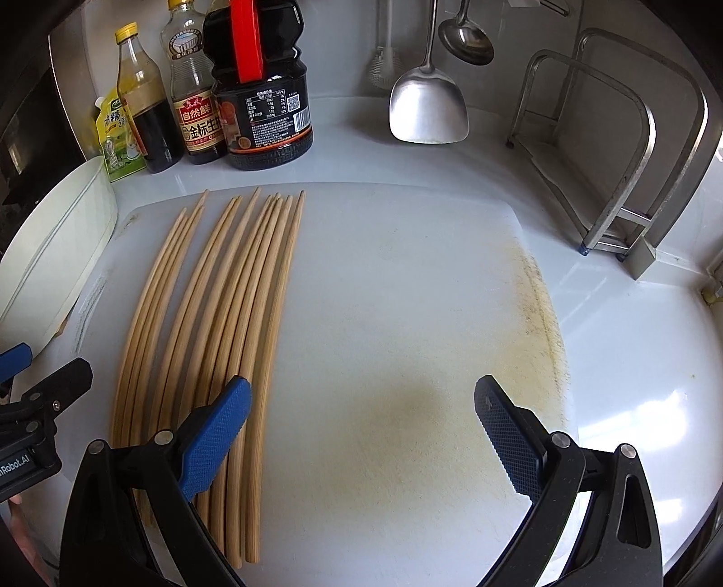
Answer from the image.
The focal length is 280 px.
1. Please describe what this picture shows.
The picture shows a gripper with blue-padded jaws above a pale board bearing several long wooden sticks, with bottles, hanging metal utensils and a metal rack in the background.
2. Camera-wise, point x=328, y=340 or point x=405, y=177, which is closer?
Point x=328, y=340.
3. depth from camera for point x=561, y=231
Approximately 21.6 centimetres.
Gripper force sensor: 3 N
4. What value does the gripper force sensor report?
It reports 3 N.
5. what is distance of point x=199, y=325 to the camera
Approximately 13.8 centimetres.
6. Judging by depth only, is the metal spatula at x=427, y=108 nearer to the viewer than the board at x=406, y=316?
No.
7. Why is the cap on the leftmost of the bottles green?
The cap on the leftmost bottle is yellow, not green.
